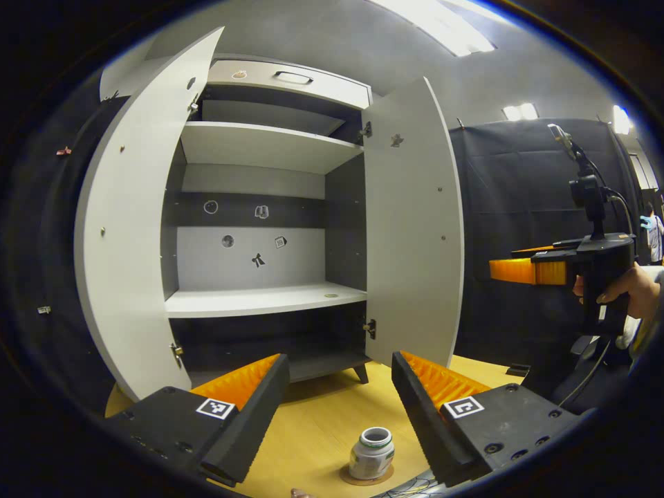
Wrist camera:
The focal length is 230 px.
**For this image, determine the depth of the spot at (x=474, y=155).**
Seen from the camera, the spot at (x=474, y=155) lies at a depth of 40.3 inches.

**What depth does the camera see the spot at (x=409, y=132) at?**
The camera is separated from the spot at (x=409, y=132) by 16.2 inches.

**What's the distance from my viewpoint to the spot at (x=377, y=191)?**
Seen from the camera, the spot at (x=377, y=191) lies at a depth of 20.8 inches.

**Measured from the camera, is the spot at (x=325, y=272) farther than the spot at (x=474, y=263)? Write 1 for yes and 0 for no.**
0

